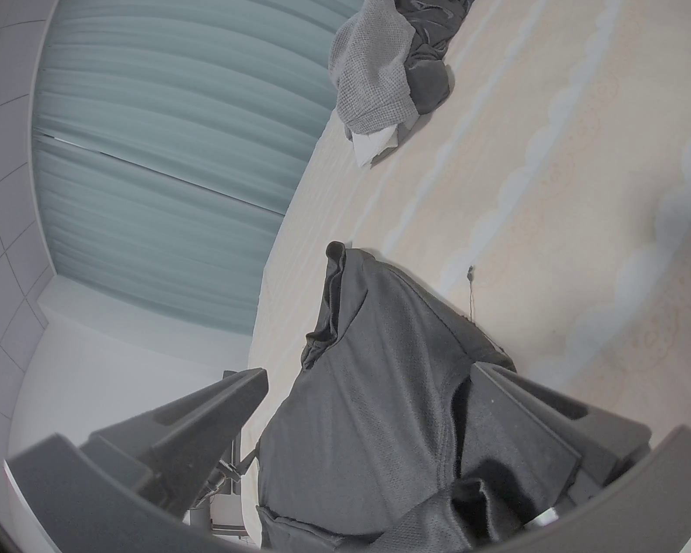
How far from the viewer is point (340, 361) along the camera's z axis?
22.3 centimetres

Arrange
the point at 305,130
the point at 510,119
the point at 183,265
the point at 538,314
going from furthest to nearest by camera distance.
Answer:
the point at 183,265, the point at 305,130, the point at 510,119, the point at 538,314

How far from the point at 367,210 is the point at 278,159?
1328 mm

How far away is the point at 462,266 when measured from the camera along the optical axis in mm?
125

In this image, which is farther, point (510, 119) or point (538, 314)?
point (510, 119)

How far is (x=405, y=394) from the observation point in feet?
0.430

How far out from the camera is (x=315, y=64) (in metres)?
0.962

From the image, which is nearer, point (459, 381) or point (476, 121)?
point (459, 381)

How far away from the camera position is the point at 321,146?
2.759 feet

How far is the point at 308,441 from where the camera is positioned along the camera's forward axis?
24.7cm

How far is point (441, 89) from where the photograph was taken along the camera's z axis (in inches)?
6.43

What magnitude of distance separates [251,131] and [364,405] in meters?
1.527

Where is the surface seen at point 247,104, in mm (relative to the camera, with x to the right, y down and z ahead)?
(-604, -994, 1057)

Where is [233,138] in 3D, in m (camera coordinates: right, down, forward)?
(-0.718, -0.838, 1.179)

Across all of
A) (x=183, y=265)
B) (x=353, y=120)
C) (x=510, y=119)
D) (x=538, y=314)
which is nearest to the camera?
(x=538, y=314)

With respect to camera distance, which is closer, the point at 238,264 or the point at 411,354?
the point at 411,354

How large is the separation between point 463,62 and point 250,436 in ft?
3.205

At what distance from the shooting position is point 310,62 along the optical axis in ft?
3.105

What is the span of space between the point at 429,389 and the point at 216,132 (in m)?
1.625

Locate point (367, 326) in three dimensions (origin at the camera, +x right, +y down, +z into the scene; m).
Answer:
(0.019, 0.044, 0.198)

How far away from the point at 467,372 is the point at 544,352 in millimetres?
36

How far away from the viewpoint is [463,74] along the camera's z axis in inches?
5.89

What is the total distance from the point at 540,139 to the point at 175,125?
5.683 feet
